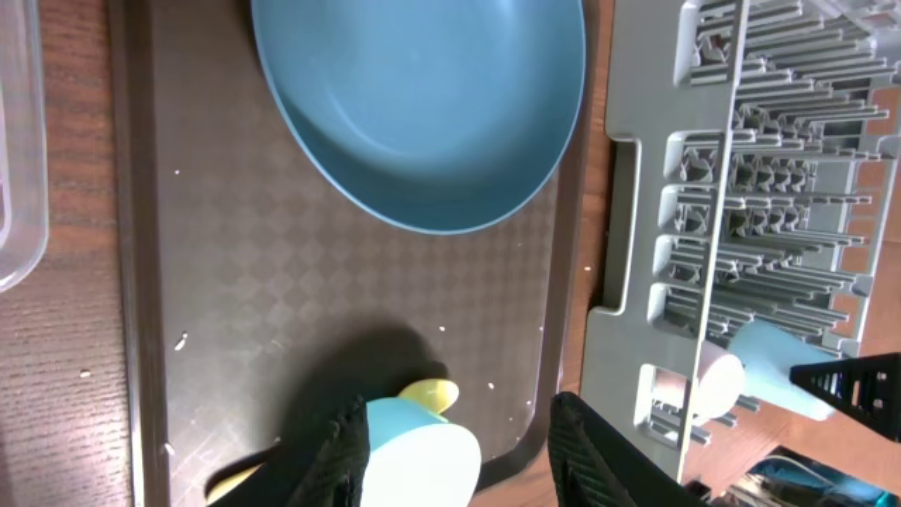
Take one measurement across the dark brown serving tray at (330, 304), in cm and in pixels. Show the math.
Actual size ≈ 31.3 cm
Edges: (122, 254), (577, 233)
Size in the image = √((577 - 122)² + (254 - 233)²) = 455 px
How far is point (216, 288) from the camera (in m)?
0.233
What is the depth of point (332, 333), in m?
0.275
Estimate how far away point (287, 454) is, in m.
0.067
